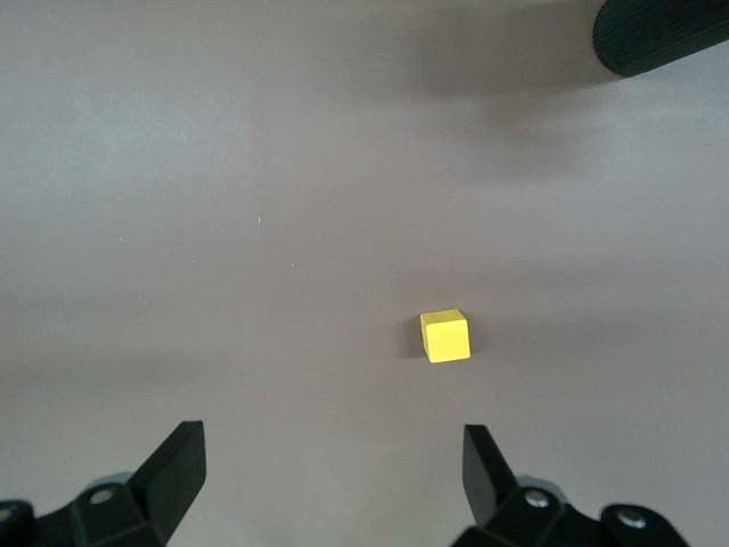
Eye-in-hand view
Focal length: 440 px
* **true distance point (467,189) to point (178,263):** 37.0 centimetres.
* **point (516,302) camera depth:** 56.9 centimetres.
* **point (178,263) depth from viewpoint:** 55.0 centimetres.
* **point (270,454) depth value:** 61.0 centimetres.
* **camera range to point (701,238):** 55.6 centimetres.
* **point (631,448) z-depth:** 61.8 centimetres.
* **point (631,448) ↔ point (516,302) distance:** 28.1 centimetres.
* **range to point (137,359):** 57.7 centimetres.
